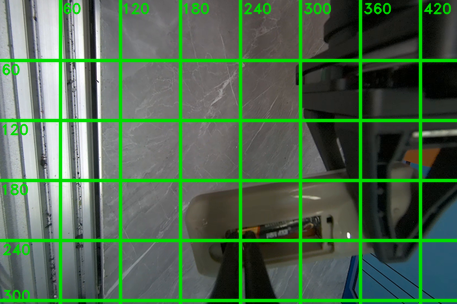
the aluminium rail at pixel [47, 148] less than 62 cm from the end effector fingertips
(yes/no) Yes.
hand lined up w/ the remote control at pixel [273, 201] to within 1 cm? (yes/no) No.
